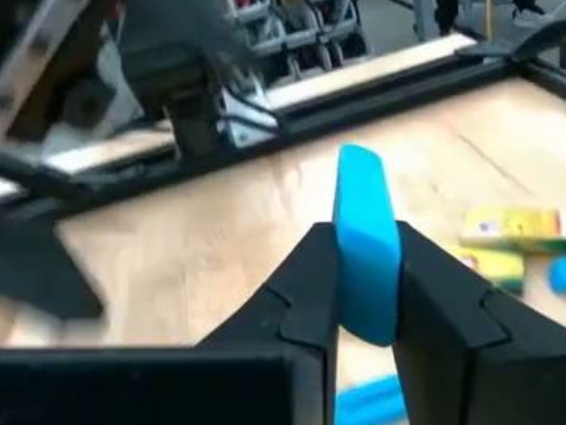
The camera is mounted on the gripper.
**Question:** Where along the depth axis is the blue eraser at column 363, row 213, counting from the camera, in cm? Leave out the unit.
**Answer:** 9.8

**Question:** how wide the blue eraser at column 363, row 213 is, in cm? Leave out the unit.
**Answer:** 1.0

